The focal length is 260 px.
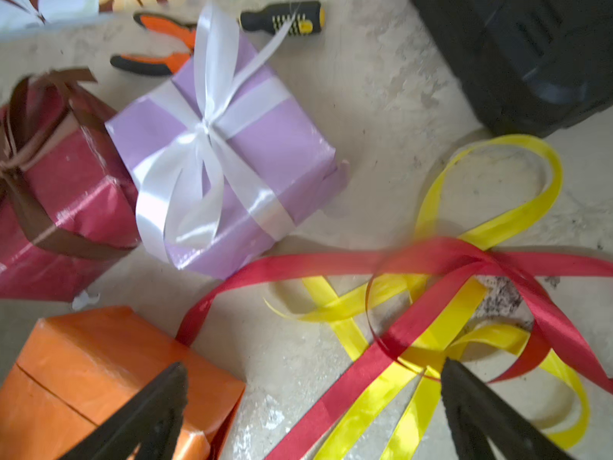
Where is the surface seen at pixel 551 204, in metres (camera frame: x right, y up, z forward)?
(0.204, 0.020, 0.209)

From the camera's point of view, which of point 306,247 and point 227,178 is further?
point 306,247

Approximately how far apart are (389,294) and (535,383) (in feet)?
0.416

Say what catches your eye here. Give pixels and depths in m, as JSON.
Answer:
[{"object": "white bow", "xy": [203, 131], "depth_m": 0.180}]

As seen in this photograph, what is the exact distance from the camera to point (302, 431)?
213 millimetres

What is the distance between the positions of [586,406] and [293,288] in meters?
0.240

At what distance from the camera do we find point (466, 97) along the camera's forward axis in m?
0.249

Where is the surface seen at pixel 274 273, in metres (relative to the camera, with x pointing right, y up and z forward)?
(-0.029, -0.037, 0.237)

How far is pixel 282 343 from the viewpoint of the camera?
0.754 ft

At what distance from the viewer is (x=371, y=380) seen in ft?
0.696

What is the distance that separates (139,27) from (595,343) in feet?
1.825

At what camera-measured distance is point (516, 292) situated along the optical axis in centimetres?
21.3

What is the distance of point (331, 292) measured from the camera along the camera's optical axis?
9.13 inches

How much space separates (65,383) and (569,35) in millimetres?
405

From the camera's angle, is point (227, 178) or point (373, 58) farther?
point (373, 58)

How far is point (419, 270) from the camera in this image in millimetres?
223

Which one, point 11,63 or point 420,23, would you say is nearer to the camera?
point 420,23

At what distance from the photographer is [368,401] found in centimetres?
21.0
